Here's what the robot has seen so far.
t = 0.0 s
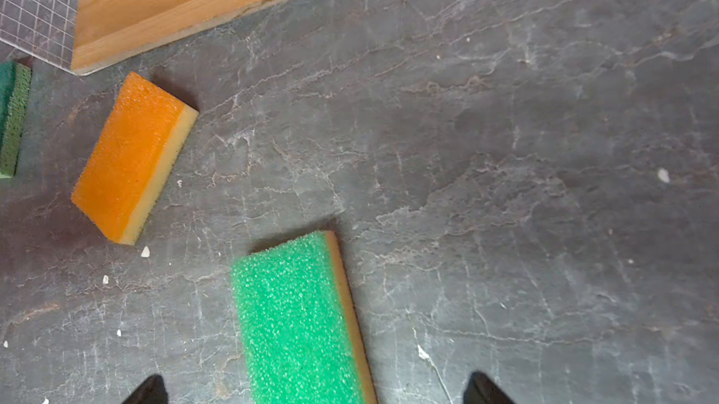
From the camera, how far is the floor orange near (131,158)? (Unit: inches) About 11.5 inches
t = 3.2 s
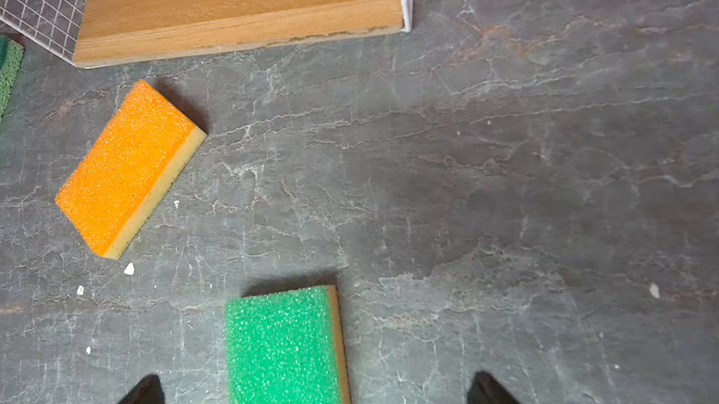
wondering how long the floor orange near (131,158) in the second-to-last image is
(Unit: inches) About 4.5 inches
